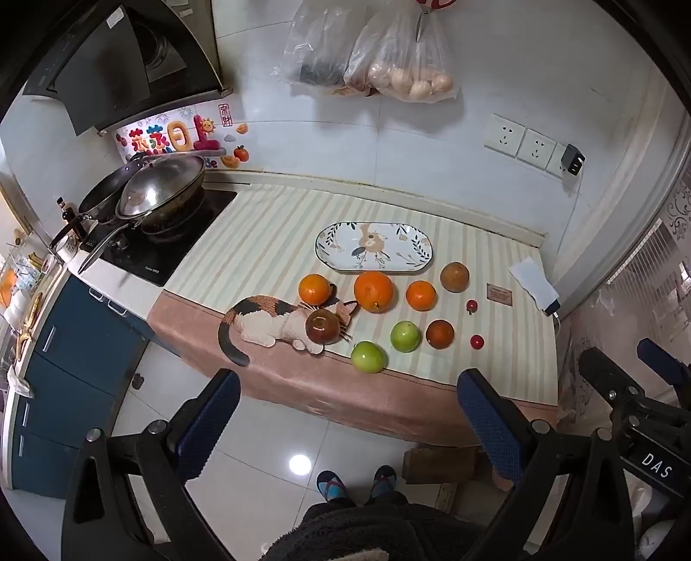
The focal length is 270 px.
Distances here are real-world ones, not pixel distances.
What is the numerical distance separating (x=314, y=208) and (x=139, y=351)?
1.37 m

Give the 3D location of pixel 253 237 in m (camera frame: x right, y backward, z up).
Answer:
(-0.250, -0.666, 0.148)

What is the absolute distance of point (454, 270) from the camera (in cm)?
53.8

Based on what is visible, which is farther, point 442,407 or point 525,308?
point 525,308

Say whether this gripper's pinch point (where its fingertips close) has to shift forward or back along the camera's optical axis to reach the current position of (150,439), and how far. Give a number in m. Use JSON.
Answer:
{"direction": "back", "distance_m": 0.070}

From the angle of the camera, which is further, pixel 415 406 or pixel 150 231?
pixel 150 231

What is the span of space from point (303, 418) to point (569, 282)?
1.17 metres

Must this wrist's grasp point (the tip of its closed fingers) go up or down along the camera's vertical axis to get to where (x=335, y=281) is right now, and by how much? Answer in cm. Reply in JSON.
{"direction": "up", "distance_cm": 6.1}

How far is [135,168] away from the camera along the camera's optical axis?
0.75 meters

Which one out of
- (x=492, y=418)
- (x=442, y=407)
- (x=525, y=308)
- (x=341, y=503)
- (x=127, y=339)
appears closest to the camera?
(x=492, y=418)

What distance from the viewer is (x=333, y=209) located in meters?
0.73

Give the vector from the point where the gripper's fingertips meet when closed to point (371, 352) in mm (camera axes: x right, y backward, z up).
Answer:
(41, -315, -67)

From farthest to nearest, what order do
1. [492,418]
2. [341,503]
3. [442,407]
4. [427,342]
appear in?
[341,503] → [427,342] → [442,407] → [492,418]

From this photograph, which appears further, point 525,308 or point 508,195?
point 508,195

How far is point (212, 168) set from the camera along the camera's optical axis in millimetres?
804

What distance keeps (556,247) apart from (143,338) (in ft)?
6.55

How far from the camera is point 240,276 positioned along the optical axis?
0.59 metres

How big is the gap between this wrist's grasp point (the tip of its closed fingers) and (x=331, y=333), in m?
0.35

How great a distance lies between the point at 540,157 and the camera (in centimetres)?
45.8

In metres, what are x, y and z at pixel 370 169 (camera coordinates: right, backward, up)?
(0.065, -0.681, 0.345)

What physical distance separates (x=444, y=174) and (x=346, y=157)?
27.1cm

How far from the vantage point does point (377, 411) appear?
43.7 cm

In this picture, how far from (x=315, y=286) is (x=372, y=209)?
33.4cm

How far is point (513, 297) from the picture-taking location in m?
0.56

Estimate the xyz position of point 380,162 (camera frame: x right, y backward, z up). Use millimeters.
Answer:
(89, -652, 354)

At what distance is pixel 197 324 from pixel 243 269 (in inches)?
6.81

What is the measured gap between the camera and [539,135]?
16.39 inches
